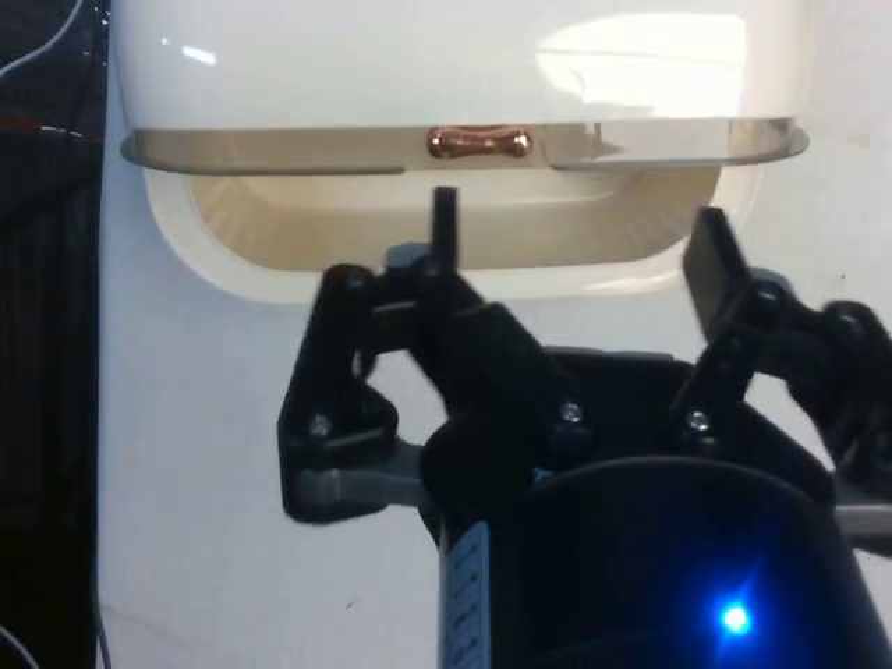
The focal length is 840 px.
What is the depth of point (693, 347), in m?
0.68
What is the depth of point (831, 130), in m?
0.62
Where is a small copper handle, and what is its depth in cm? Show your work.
Pixel: (450, 142)
Endpoints: (428, 142), (531, 142)
Size in pixels = 531 − 428 = 103 px
Real size ≈ 4.3 cm
Depth = focal length × real size / size in pixels = 840 × 4.3 / 103 = 35.1 cm
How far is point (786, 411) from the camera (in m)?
0.71
